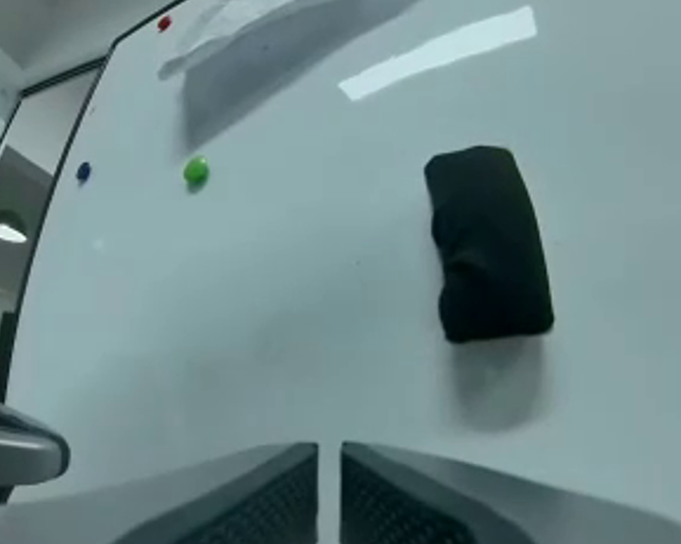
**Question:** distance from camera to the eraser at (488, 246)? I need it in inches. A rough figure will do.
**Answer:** 7

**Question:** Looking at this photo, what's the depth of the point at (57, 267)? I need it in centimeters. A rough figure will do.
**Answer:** 40

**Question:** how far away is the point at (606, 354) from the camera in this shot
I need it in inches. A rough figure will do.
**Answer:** 7

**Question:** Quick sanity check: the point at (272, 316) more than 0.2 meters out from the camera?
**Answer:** yes

